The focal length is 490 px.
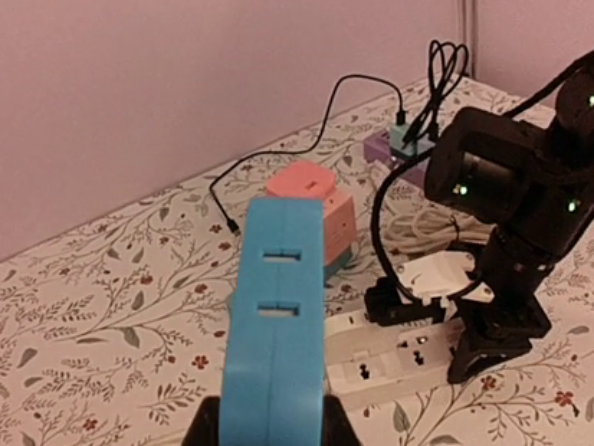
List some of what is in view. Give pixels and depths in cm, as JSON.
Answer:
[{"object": "blue plastic power strip", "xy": [275, 347], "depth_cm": 8.1}, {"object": "white plastic power strip", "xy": [380, 361], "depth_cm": 42.6}, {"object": "black plug", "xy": [391, 301], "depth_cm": 36.4}]

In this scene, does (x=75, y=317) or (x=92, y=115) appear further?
(x=92, y=115)

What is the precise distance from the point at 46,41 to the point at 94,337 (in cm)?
36.5

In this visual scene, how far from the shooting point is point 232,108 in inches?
28.67

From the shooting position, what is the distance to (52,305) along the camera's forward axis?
552 millimetres

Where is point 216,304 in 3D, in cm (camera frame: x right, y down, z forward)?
(-8.8, 9.1, 53.7)

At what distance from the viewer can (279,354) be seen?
8.0 cm

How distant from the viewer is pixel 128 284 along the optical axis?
575 mm

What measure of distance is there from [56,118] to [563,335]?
651mm

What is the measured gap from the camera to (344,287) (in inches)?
21.03

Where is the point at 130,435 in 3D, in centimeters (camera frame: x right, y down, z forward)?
(-15.1, 20.1, 41.2)

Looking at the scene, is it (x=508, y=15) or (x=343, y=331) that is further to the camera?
(x=508, y=15)

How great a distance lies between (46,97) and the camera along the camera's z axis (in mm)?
561

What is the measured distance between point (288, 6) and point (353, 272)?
0.414 m

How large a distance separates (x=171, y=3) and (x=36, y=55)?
193 millimetres

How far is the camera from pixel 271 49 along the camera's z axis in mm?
714

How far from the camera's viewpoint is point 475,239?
0.545 m

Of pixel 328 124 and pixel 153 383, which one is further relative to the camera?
pixel 328 124
